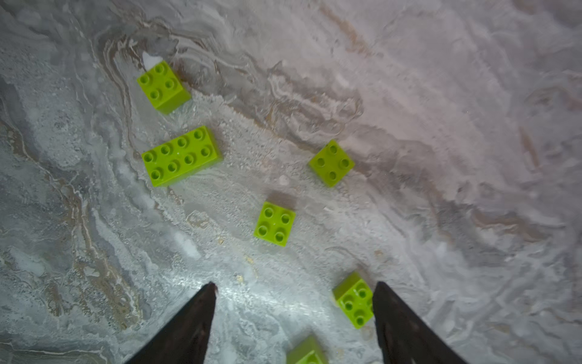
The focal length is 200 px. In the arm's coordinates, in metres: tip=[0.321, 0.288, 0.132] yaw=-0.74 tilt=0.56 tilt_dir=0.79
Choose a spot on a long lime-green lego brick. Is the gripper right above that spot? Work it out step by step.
Long lime-green lego brick: pixel (191, 152)
Where the gripper would land: (289, 242)
Error right in the picture ≈ -0.093 m
Error up in the picture ≈ 0.082 m
Picture right, in the arm's axes = (cos(yaw), sin(yaw)) = (cos(-0.74), sin(-0.74)) = (0.738, -0.674)
Picture up, in the arm's axes = (-sin(yaw), cos(yaw)) = (0.674, 0.738)
Move = error right × picture right + error up × picture up = -0.093 × (0.738, -0.674) + 0.082 × (0.674, 0.738) = (-0.013, 0.123) m
Goal = tip + move = (0.321, 0.288) + (-0.013, 0.123) = (0.308, 0.411) m
Distance to move = √((-0.013)² + 0.123²) = 0.124 m
Lined up (within 0.02 m)? 0.124 ≥ 0.02, so no
